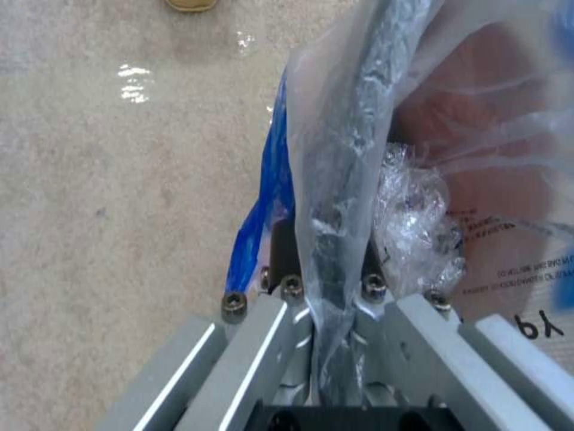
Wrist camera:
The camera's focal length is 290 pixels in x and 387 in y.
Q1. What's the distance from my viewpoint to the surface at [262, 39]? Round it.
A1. 45 centimetres.

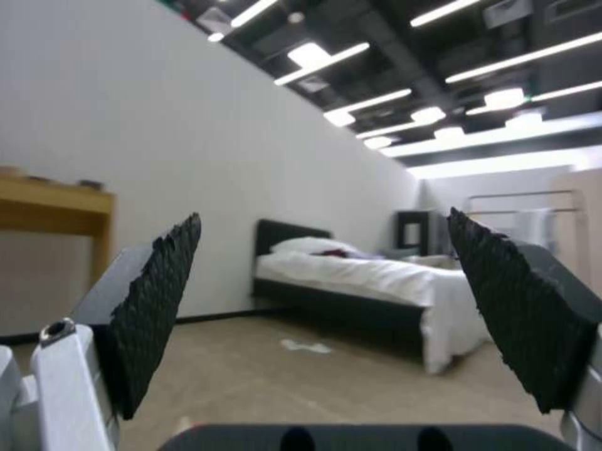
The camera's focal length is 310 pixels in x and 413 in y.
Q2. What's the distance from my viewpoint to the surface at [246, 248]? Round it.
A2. 332 centimetres.

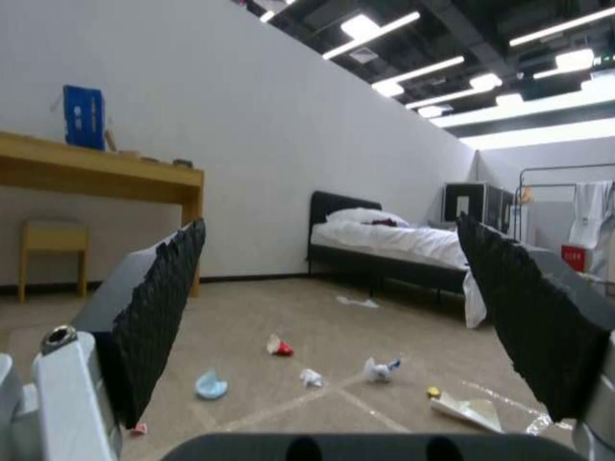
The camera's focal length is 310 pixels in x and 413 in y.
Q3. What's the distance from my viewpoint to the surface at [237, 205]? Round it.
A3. 322 centimetres.

